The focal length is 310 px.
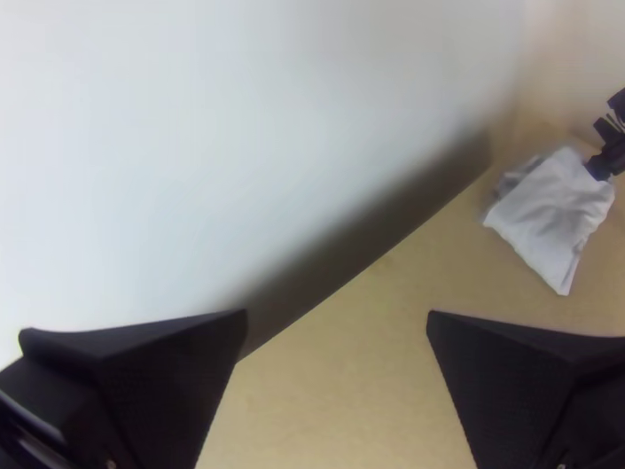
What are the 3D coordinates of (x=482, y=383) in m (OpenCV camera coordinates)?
(0.045, 0.040, 0.065)

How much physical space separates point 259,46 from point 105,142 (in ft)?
0.851

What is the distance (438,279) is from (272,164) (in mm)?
337

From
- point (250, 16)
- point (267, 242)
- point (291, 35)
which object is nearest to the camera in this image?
point (250, 16)

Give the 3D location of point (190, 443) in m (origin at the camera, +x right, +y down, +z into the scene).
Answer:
(-0.034, 0.055, 0.063)

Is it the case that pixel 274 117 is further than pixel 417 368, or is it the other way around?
pixel 274 117

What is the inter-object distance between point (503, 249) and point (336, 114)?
1.237 feet

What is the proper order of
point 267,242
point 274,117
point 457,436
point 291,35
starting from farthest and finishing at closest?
point 267,242
point 274,117
point 291,35
point 457,436

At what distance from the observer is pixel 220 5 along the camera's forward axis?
317 millimetres

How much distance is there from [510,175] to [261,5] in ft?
1.774

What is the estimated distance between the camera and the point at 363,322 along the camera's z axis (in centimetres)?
43.1

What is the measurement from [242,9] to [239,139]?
0.208 m

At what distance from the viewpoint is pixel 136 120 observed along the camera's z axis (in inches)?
14.02

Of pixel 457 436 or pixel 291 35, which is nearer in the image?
pixel 457 436

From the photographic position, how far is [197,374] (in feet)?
0.238

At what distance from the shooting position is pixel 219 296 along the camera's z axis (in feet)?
2.077

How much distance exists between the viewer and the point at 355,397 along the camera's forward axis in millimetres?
364

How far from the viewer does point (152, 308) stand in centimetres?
55.3

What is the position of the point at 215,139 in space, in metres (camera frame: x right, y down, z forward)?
(-0.151, -0.146, 0.443)

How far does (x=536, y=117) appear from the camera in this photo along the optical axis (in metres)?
0.884

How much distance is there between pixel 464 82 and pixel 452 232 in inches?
17.63

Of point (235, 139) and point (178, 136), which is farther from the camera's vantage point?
point (235, 139)

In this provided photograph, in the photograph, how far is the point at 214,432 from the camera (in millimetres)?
376
